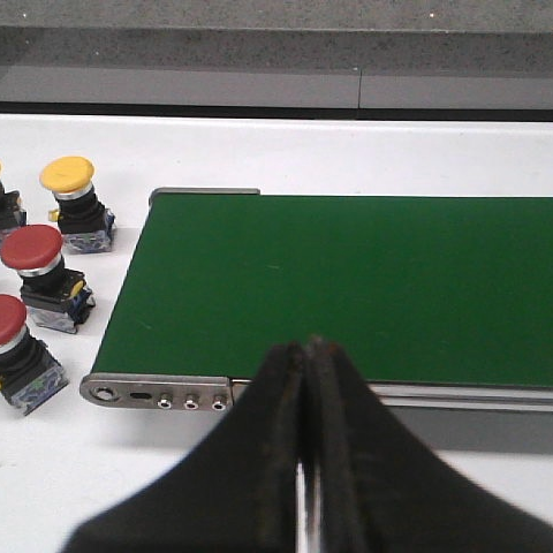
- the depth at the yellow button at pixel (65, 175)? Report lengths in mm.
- 411 mm
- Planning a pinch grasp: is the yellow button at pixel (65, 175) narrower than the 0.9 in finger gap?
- nope
